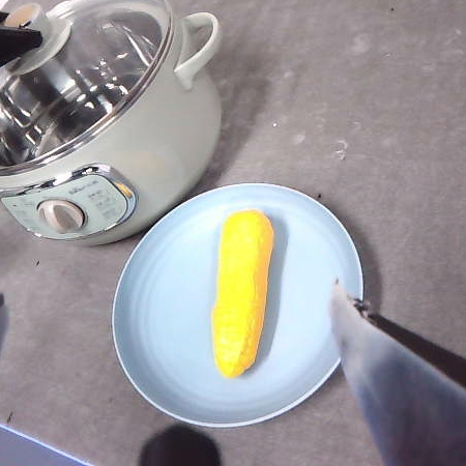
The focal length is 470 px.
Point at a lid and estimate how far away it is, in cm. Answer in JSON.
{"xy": [21, 119], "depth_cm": 51.3}
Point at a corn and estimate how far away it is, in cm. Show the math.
Position in the image: (245, 240)
Opposite edges: (229, 377), (250, 211)
Size in the image = sqrt((250 - 229)^2 + (377 - 211)^2) = 167 px
True size ≈ 12.7 cm
Depth = focal length * true size / size in the image = 470 * 12.7 / 167 = 35.7 cm
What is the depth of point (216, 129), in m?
0.454
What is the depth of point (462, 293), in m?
0.312
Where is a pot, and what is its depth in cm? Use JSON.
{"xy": [92, 134], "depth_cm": 36.2}
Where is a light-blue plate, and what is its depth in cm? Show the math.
Position in the image: (166, 292)
Opposite edges: (193, 423), (276, 186)
Size in the image = sqrt((276 - 193)^2 + (423 - 186)^2) = 251 px
True size ≈ 19.8 cm
Depth = focal length * true size / size in the image = 470 * 19.8 / 251 = 37.1 cm
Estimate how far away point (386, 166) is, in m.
0.391
